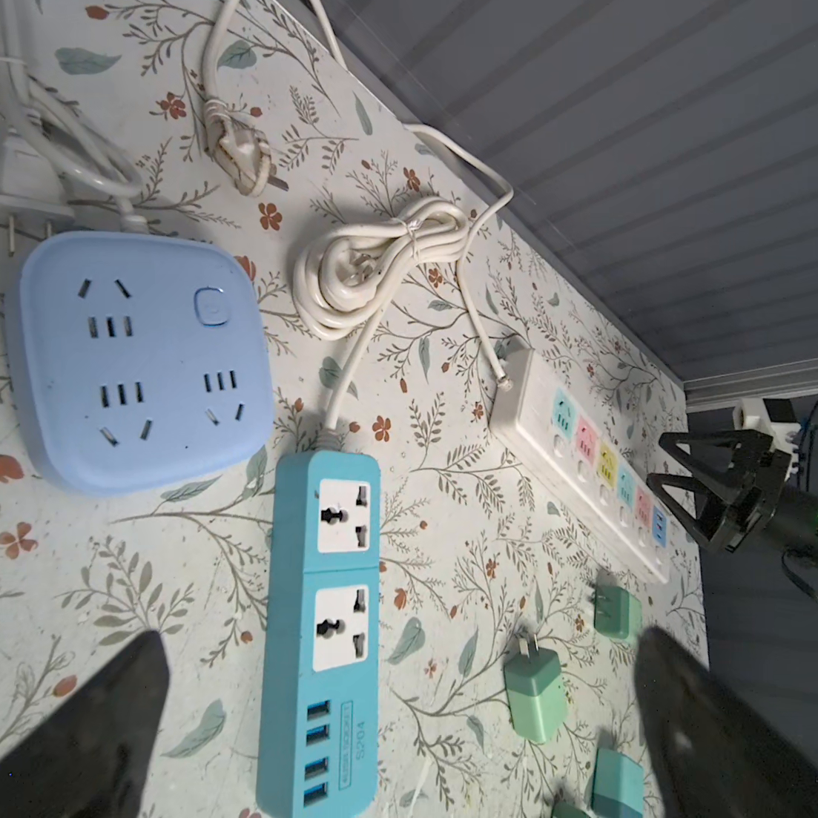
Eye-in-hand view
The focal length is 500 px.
To place the green plug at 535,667 at the teal power strip at 317,767, which direction across the image would it travel, left or right?
(a) left
(b) right
a
The teal power strip at 317,767 is fixed in place; which horizontal direction should the white power strip at 540,423 be shifted to reach it?
(a) right
(b) left
b
do the fingertips overshoot the teal power strip at 317,767 when the gripper goes 160 mm forward?
(a) No
(b) Yes
b
To get the white power strip at 540,423 onto the green plug, is the required image direction down or up?
(a) down
(b) up
a
Take the white power strip at 540,423 as the reference point: in the frame, is the teal power strip at 317,767 up or down from it?
(a) up
(b) down
b
The teal power strip at 317,767 is staying where it is; to get the white power strip at 540,423 there, must it go farther from the camera or closer to it?
(a) closer
(b) farther
a
Would you say the green plug is farther from the viewer than the teal power strip at 317,767, or closer to the viewer?
(a) farther
(b) closer
a
